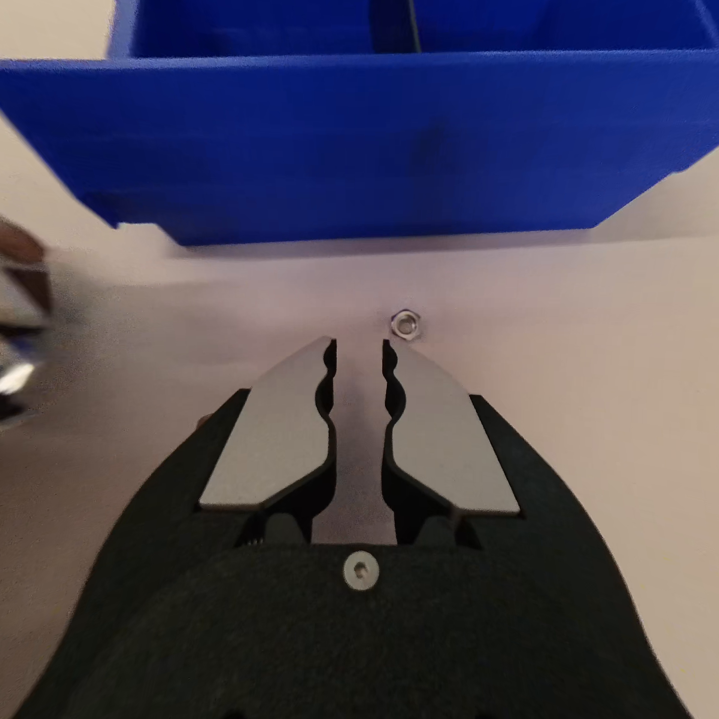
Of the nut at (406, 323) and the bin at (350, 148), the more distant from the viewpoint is the nut.
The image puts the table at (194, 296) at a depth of 17.8 centimetres.
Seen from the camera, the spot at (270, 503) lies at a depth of 6.3 centimetres.
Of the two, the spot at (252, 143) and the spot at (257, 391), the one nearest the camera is the spot at (257, 391).
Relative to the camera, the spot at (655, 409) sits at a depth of 16.9 centimetres.
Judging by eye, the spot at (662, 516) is 15.5 centimetres from the camera.
